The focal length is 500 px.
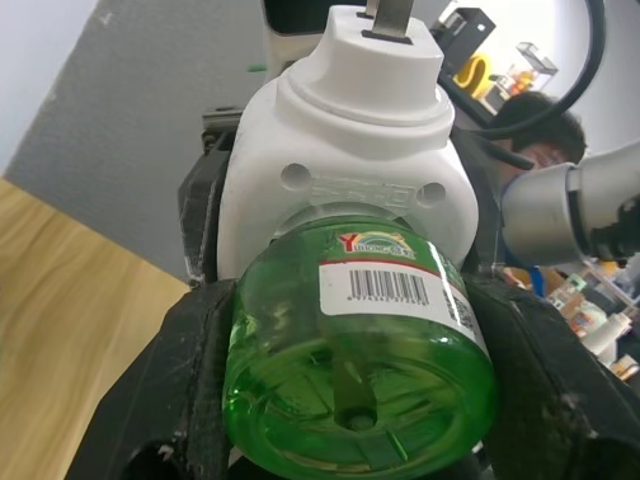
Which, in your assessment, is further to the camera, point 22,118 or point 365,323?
point 22,118

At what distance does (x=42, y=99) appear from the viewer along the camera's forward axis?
65.9 centimetres

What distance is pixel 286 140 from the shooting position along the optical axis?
9.2 cm

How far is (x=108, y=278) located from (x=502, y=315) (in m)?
0.479

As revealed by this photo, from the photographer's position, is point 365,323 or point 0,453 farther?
point 0,453

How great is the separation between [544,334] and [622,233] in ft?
0.795

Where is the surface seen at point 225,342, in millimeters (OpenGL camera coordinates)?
(-15, -17, -81)

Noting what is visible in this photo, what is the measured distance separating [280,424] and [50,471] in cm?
29.6

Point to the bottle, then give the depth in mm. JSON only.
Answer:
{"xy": [360, 339], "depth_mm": 67}

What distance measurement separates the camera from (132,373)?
0.067 metres

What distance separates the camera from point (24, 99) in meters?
0.615

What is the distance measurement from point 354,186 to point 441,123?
20 millimetres

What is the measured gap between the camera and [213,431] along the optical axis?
70 millimetres

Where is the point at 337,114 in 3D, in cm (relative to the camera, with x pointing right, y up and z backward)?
(0.3, 2.2, -8.9)

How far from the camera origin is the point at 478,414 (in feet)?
0.248

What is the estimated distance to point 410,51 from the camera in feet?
0.286

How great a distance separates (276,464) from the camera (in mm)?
82

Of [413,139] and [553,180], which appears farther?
[553,180]
